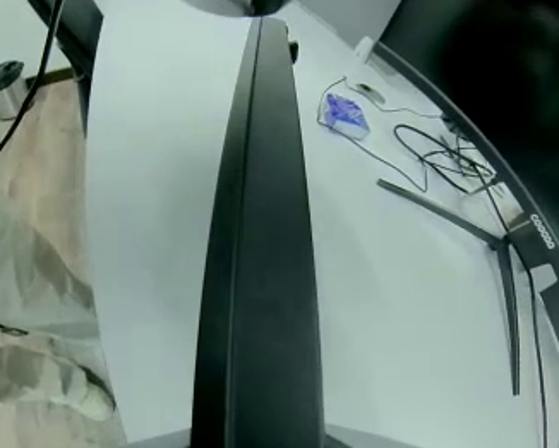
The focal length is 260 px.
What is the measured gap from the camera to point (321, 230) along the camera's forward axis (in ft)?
0.848

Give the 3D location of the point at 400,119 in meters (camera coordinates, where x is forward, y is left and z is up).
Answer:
(0.482, -0.228, 0.209)

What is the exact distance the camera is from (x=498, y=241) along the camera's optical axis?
32.7cm

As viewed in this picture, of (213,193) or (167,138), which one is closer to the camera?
(213,193)

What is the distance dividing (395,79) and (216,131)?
0.548m

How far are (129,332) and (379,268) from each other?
23.3 cm

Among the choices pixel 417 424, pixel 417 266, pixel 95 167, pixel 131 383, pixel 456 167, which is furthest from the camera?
pixel 456 167

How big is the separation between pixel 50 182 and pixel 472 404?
1.506 metres

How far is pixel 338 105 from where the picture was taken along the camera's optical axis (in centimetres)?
38.7

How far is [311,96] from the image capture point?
0.419m

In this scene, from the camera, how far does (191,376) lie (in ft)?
0.492

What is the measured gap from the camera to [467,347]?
230 millimetres

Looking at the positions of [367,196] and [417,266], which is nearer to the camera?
[417,266]

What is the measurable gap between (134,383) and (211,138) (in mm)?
258

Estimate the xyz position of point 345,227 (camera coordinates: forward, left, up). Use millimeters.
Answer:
(271, -69, -2)

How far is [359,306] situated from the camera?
0.220 meters

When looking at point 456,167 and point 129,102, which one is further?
point 456,167

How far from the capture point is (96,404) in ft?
2.066

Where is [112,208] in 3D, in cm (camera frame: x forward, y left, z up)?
(21.0, 14.7, 2.0)

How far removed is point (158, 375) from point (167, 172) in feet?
0.615

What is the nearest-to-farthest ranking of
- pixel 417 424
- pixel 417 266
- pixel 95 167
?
pixel 417 424, pixel 95 167, pixel 417 266

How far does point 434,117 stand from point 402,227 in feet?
1.352

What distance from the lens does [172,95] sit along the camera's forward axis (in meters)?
0.330
